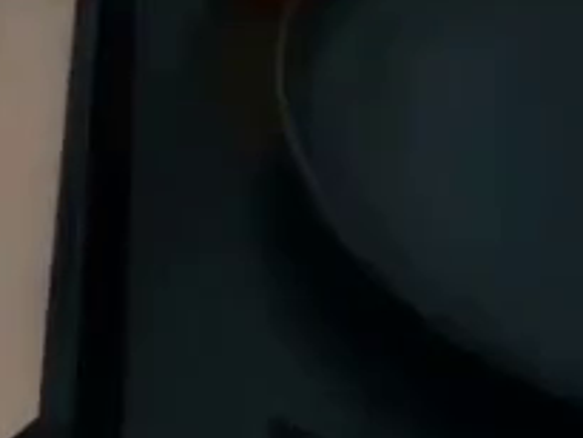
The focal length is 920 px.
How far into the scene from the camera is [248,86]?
0.356m

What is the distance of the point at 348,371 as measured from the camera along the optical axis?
0.920 ft

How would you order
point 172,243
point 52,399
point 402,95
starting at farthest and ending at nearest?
1. point 402,95
2. point 172,243
3. point 52,399

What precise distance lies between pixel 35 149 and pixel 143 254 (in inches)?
2.66

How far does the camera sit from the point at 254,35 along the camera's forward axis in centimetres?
37.4

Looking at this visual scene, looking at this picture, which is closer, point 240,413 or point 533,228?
point 240,413

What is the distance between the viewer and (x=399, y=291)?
28.3cm

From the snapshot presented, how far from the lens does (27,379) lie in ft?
0.897

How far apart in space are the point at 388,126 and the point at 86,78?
0.107 metres

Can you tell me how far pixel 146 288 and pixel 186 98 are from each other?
0.287ft

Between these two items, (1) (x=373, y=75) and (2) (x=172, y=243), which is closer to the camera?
(2) (x=172, y=243)

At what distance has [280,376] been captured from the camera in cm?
27.7

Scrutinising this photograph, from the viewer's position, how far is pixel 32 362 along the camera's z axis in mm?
277

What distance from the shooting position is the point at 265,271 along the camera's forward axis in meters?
0.302

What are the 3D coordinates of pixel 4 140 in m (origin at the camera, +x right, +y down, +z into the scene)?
(-0.107, -0.030, 0.336)

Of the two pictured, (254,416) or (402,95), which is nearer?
(254,416)

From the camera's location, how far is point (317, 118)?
1.088 feet

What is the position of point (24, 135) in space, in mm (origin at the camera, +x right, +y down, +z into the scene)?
(-100, -32, 339)

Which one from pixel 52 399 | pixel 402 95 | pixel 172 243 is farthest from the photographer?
pixel 402 95

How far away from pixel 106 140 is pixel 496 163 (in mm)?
131

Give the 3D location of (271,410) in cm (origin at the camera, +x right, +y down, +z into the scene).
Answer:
(-0.6, 5.6, 27.0)

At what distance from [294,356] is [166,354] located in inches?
1.52

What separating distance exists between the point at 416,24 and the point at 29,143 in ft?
0.497
